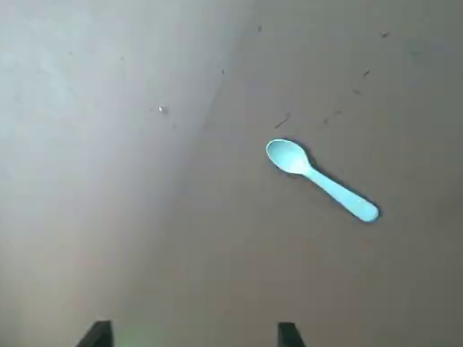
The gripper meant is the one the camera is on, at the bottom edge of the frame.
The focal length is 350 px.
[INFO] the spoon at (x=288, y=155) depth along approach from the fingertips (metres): 0.264
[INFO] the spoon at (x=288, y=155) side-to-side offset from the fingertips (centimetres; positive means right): +9.2
